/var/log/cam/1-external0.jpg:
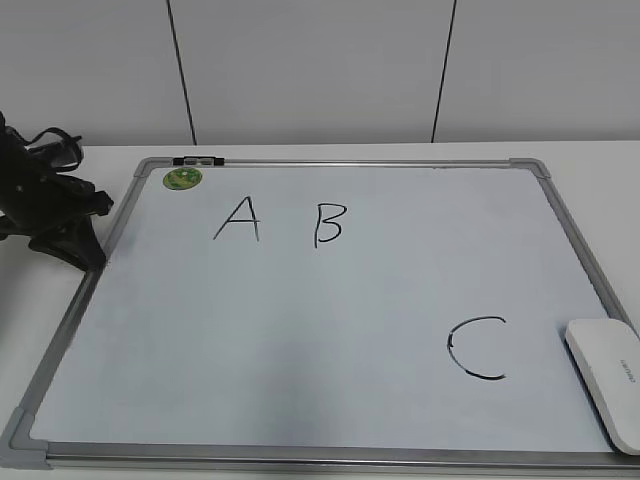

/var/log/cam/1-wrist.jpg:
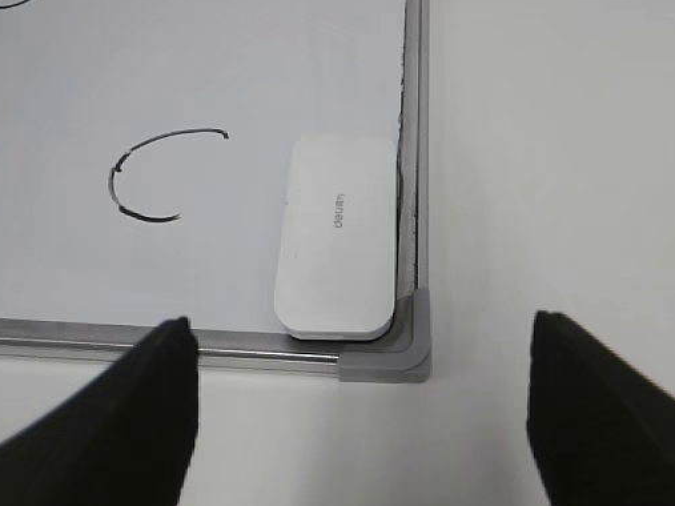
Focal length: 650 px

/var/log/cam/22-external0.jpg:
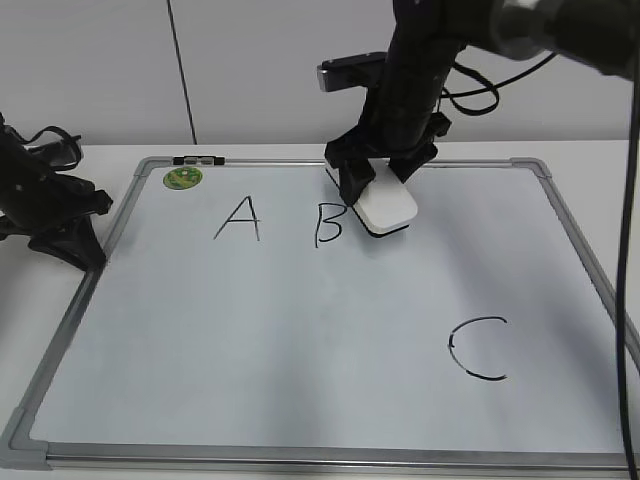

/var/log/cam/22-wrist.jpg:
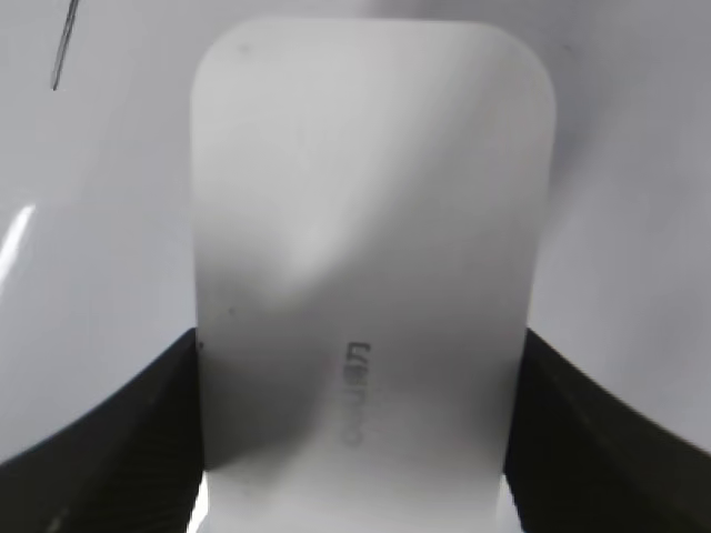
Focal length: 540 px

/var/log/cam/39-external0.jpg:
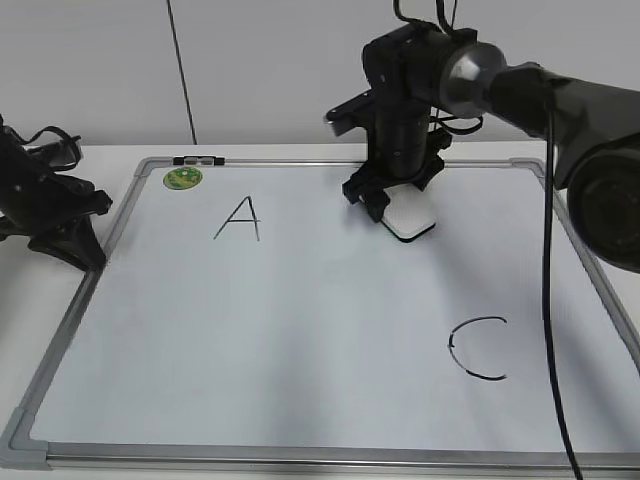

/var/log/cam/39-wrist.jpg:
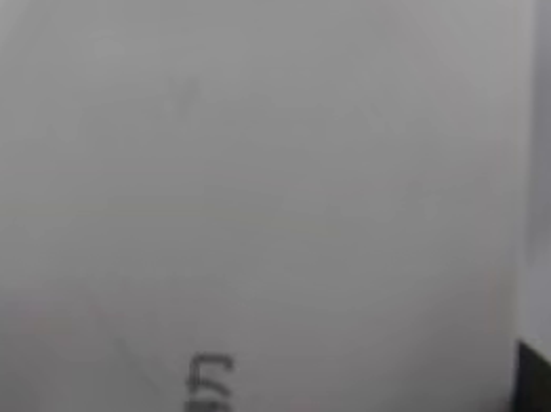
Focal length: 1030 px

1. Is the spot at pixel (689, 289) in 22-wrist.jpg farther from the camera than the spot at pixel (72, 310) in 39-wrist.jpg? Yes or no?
Yes.
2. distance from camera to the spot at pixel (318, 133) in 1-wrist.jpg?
Around 0.423 metres.
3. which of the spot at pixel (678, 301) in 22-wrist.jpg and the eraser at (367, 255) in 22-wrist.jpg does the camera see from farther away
The spot at pixel (678, 301) in 22-wrist.jpg.
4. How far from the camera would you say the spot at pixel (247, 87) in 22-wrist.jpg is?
Around 0.095 metres.
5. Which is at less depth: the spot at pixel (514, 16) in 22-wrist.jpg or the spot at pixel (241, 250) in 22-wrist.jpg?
The spot at pixel (241, 250) in 22-wrist.jpg.
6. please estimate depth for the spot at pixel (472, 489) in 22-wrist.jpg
Around 0.110 metres.
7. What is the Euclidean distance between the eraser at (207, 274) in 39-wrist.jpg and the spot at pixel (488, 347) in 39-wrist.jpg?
Around 0.029 metres.
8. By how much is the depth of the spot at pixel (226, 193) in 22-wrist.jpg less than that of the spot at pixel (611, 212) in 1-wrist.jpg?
0.289 metres.
